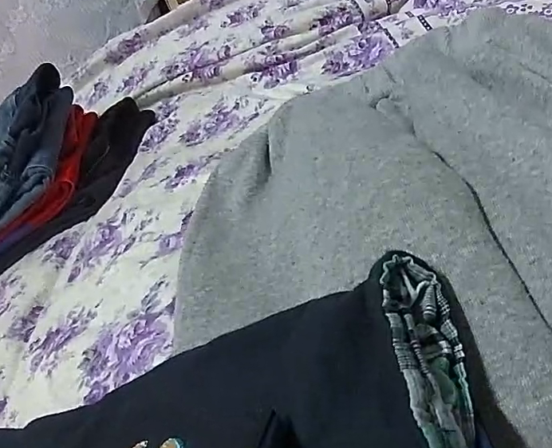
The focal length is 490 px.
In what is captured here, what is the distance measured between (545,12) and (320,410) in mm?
396

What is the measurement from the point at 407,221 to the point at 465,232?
0.073 feet

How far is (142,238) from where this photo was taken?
33.4 centimetres

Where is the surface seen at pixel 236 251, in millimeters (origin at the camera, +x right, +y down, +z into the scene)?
(-18, 13, 230)

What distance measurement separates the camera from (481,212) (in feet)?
0.494

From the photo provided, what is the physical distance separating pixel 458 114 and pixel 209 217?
140 millimetres

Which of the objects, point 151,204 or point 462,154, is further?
point 151,204

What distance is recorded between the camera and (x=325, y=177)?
21.2cm

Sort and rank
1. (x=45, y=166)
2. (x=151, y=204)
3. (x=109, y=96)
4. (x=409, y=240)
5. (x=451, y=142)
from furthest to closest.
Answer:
(x=109, y=96) > (x=45, y=166) > (x=151, y=204) > (x=451, y=142) > (x=409, y=240)

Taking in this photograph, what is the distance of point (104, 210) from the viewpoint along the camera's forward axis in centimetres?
42.4

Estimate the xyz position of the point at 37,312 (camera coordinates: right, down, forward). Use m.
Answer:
(-0.185, 0.059, 0.342)

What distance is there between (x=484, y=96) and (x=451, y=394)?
0.132m

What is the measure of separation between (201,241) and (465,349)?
0.163m

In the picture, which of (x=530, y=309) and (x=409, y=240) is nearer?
(x=530, y=309)

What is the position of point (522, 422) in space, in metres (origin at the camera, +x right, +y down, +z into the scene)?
(0.055, 0.044, 0.094)

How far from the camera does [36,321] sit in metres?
0.332

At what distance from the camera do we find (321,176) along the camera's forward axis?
21.6cm

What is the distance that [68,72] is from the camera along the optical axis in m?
0.744

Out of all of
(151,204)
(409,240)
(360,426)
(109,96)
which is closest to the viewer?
(360,426)

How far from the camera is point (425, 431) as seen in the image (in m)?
0.098

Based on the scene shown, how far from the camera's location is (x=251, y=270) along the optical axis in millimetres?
211

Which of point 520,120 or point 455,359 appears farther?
point 520,120

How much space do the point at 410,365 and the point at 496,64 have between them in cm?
15.6
